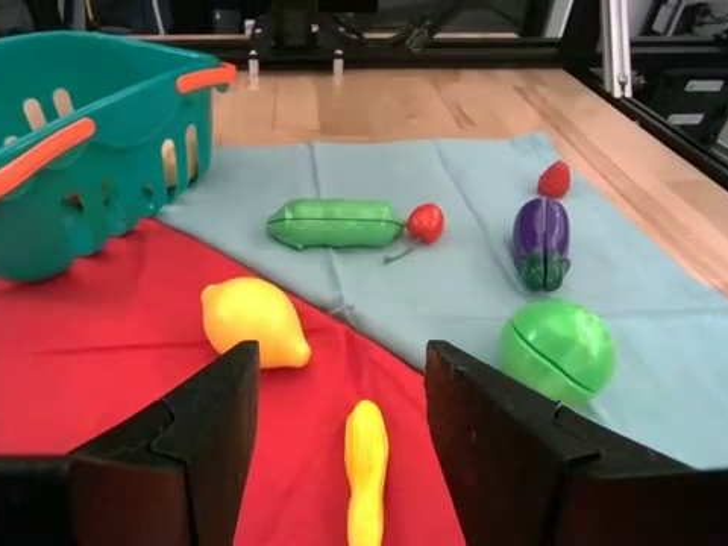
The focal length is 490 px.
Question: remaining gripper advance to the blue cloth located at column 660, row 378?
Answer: The blue cloth located at column 660, row 378 is 111 millimeters ahead.

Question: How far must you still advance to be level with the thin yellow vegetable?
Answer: 60 millimeters forward.

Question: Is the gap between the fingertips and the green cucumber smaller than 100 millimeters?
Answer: No.

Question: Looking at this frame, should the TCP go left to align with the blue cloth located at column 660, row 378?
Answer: No.

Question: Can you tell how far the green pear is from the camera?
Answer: About 209 millimeters.

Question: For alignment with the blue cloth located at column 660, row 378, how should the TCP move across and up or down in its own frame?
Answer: It's 166 millimeters right and 72 millimeters down.

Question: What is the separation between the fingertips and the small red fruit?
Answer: About 230 millimeters straight-line.

